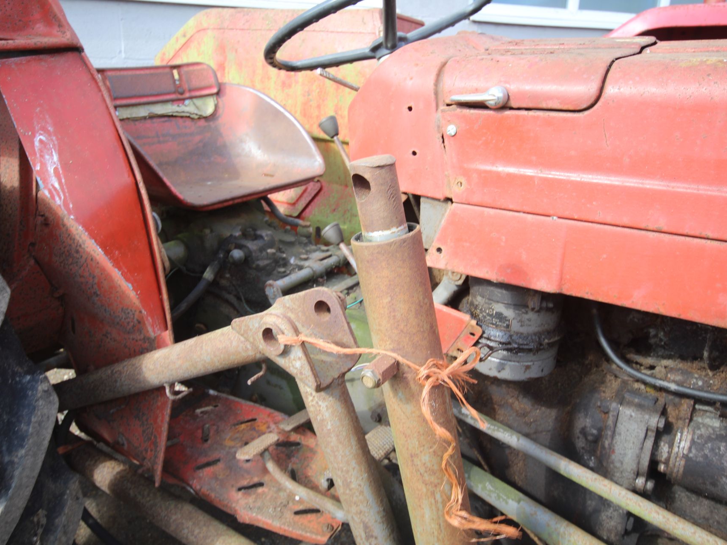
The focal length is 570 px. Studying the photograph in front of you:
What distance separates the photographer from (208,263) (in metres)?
1.67

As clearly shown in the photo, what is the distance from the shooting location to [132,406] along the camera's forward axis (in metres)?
1.22

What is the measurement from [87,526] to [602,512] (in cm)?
119

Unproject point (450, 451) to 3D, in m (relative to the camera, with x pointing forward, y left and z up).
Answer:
(0.75, -0.11, -0.23)

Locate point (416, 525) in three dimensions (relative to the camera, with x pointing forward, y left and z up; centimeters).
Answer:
(85, -8, -38)

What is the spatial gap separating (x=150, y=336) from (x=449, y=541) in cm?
69

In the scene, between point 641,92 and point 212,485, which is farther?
point 212,485

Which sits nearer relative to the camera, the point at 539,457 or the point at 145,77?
the point at 539,457

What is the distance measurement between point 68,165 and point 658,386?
3.90 feet

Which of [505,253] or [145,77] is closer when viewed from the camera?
[505,253]

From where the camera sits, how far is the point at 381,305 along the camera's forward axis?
29.1 inches

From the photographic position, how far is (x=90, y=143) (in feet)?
3.60

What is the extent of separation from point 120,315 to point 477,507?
837mm

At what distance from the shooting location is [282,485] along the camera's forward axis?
1.16m

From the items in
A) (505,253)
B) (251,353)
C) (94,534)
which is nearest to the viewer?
(251,353)

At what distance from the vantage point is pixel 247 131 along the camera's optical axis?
1.96m

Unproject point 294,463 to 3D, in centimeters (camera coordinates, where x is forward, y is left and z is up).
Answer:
(126, 15, -42)

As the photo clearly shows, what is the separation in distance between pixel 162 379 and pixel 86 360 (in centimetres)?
34

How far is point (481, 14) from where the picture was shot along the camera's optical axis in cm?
459

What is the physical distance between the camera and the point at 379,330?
0.76 meters

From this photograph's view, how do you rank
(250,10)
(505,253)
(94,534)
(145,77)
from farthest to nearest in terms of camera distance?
(250,10) > (145,77) > (94,534) > (505,253)

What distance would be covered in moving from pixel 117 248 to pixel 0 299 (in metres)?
0.25

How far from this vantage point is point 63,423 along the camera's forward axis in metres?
1.30
